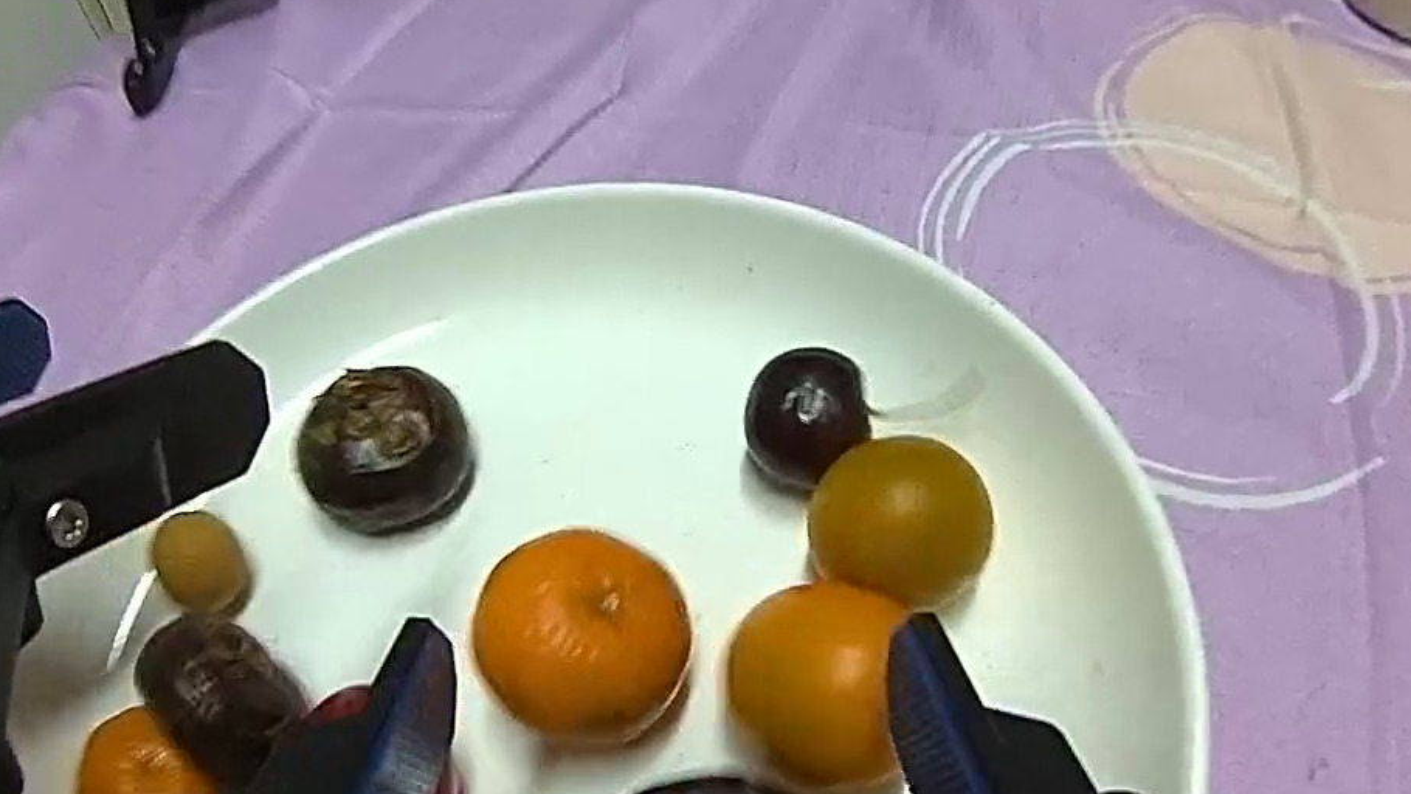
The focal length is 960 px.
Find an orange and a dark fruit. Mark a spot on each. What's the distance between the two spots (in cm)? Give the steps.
Orange: pixel (582, 631), depth ≈ 15.9 cm
Dark fruit: pixel (383, 450), depth ≈ 20.5 cm
Gap in the image plane ≈ 5.6 cm
Depth gap = 20.5 - 15.9 = 4.6 cm
Total distance = sqrt(gap in the image plane^2 + depth gap^2) = sqrt(5.6^2 + 4.6^2) = 7.2 cm
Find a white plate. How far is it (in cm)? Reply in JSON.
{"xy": [599, 331], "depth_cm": 24.1}
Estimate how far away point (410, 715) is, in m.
0.099
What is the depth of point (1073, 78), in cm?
31.2
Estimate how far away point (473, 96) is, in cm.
35.5
